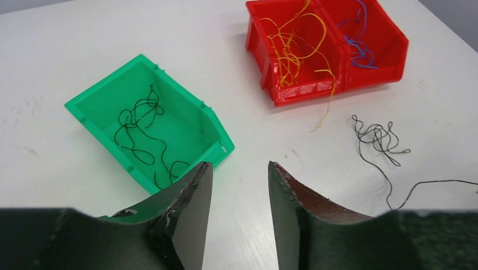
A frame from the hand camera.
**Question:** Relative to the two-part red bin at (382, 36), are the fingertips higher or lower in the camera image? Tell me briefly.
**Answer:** In the camera image, the fingertips appear lower than the two-part red bin at (382, 36).

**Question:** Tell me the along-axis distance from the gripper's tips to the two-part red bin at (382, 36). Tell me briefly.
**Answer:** I'd say 33.6 centimeters.

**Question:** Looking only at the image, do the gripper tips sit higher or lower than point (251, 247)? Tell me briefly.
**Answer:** The gripper tips are higher in the image.

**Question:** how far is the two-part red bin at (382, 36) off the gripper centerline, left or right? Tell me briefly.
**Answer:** It's 25.1 centimeters right.

